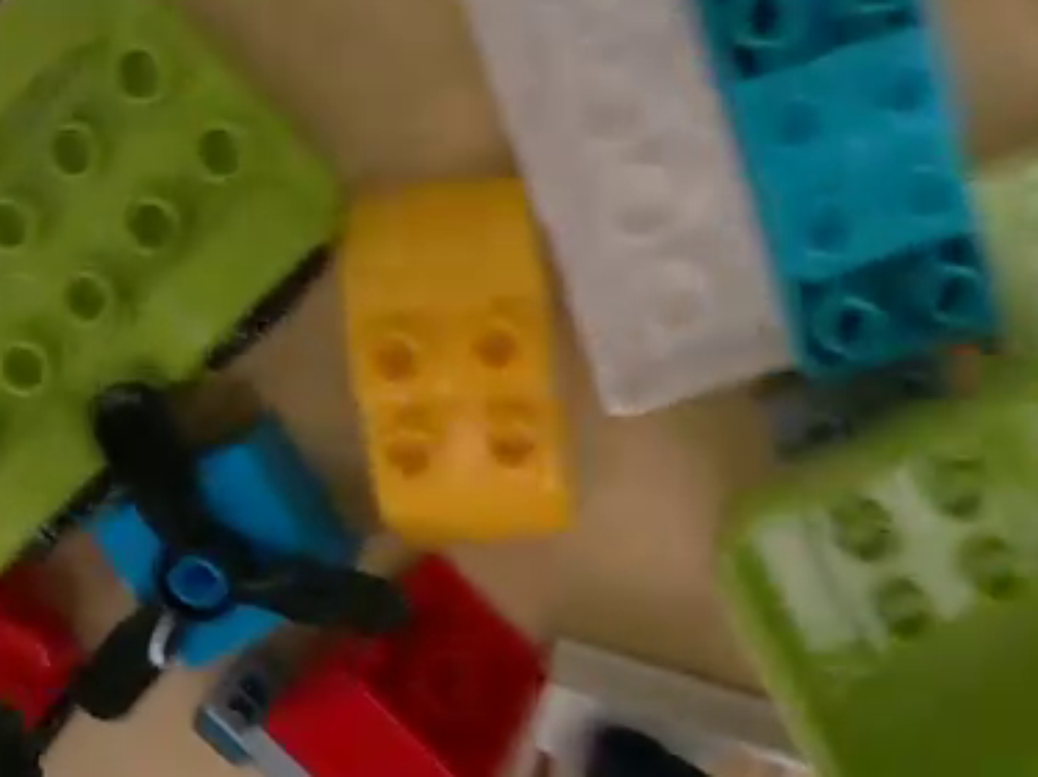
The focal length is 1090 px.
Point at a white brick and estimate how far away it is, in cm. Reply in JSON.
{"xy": [606, 79], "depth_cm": 17.2}
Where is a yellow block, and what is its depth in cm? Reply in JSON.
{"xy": [453, 359], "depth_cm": 17.6}
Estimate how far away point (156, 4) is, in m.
0.169
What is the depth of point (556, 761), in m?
0.203
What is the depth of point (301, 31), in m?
0.185
